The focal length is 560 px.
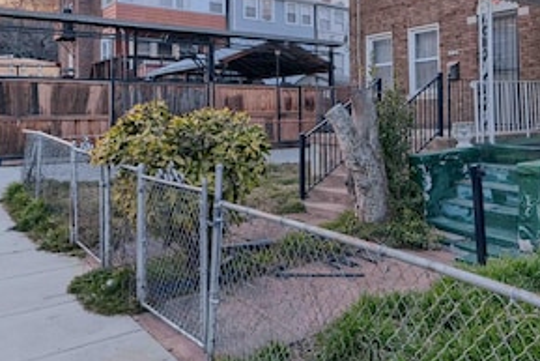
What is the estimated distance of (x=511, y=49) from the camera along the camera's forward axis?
31.3 feet

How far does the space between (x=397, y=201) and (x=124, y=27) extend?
11.5 metres

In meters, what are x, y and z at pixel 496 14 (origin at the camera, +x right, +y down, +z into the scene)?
(4.21, -3.11, 9.66)

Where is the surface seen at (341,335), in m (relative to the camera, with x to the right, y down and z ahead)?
(0.45, 0.92, 3.53)

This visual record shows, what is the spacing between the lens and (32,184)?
9439 millimetres

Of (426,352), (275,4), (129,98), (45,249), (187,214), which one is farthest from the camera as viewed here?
(275,4)

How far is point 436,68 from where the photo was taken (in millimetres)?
11005

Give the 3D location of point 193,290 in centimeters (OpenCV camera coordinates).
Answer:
(-53, 81, 466)

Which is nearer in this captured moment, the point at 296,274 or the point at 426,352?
the point at 426,352

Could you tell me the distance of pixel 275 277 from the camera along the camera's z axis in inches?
197

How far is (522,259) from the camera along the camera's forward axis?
463 cm

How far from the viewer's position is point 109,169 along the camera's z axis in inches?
211

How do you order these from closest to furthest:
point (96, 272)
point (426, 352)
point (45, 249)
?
point (426, 352)
point (96, 272)
point (45, 249)

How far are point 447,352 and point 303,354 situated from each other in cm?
88

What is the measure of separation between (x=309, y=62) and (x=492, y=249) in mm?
13354

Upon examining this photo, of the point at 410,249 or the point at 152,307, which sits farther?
the point at 410,249

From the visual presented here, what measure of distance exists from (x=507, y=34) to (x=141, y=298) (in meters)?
7.97

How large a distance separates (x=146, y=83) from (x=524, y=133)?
10.7m

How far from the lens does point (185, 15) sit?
97.7 feet

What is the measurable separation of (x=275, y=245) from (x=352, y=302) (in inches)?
45.0

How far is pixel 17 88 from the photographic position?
1445cm

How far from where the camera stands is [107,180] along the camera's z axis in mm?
5419

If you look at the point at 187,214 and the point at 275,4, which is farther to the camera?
the point at 275,4
